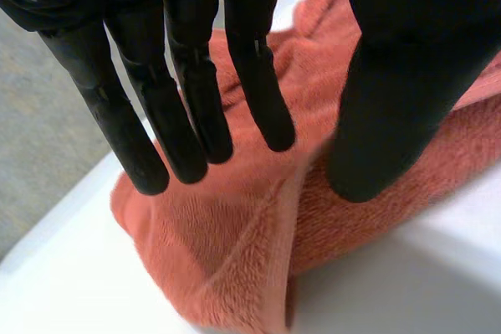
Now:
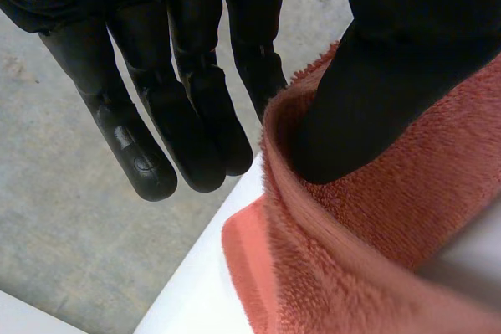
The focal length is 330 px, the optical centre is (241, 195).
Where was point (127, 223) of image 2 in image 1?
[14, 136]
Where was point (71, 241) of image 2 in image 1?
out of view
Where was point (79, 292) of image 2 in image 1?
out of view
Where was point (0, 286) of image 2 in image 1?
out of view
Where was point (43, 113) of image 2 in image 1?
out of view
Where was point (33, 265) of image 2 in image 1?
out of view
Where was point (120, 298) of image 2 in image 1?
out of view
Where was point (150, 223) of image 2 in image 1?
[42, 142]
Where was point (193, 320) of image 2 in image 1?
[68, 241]
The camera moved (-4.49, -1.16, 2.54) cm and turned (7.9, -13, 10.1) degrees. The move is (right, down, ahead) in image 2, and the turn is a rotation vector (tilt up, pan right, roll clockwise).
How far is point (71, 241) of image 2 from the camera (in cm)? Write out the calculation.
Match in image 1: out of view, so can't triangulate
Depth by eye ≈ 57.5 cm
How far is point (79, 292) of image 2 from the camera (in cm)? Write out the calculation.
Match in image 1: out of view, so can't triangulate
Depth by eye ≈ 58.9 cm
